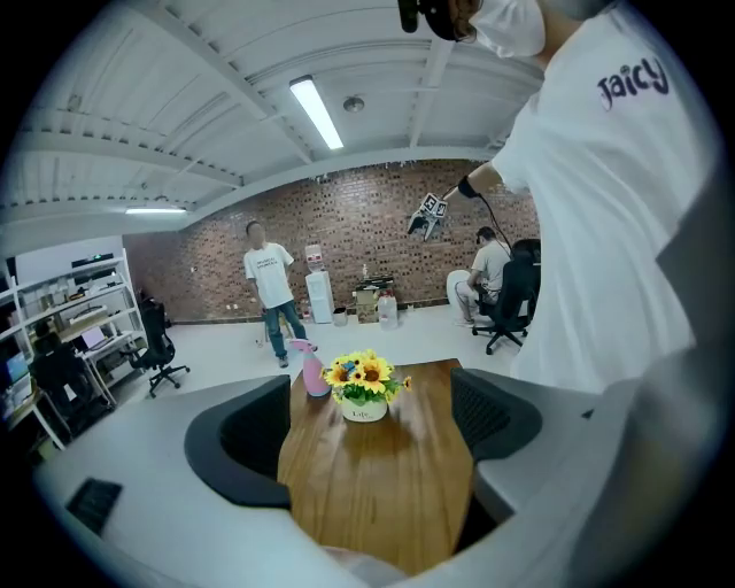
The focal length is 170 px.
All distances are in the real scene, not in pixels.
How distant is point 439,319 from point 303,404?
7.626 ft

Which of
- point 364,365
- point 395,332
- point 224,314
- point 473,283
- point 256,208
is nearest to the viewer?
point 364,365

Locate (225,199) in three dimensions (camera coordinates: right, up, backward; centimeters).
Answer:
(-279.7, 178.4, -257.6)

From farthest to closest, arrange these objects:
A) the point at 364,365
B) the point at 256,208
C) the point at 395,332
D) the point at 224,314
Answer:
the point at 224,314 > the point at 256,208 > the point at 395,332 > the point at 364,365

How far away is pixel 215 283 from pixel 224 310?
0.63 meters

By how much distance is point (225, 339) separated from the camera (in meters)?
2.52

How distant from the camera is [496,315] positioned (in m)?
1.44

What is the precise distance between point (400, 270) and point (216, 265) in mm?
3706

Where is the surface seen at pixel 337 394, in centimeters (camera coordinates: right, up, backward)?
(-7.0, -22.4, -34.0)

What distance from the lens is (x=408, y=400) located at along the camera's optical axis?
446 millimetres

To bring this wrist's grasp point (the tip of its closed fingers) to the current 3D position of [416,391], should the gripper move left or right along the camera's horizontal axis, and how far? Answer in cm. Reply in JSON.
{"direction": "right", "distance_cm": 13.2}

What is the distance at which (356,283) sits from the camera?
2944 millimetres

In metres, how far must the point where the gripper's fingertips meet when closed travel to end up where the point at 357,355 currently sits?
0.34

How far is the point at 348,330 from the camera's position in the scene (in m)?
2.53

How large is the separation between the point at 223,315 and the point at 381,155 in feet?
14.63

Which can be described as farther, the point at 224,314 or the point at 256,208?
the point at 224,314

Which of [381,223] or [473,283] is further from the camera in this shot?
[381,223]

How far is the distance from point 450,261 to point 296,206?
2783 mm

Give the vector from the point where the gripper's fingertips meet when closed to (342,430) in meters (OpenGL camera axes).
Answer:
(-0.077, -0.308, -0.268)

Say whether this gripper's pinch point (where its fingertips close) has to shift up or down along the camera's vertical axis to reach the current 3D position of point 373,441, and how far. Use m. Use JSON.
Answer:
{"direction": "down", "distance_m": 0.305}

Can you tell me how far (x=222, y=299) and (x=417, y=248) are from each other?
159.87 inches

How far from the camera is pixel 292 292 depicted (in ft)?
9.93

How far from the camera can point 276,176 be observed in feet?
8.19

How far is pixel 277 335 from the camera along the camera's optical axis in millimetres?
1773

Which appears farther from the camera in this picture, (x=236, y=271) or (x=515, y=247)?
(x=236, y=271)

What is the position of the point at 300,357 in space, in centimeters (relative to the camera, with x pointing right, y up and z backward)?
(-83.3, -80.7, -193.7)

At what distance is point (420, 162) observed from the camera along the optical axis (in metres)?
2.41
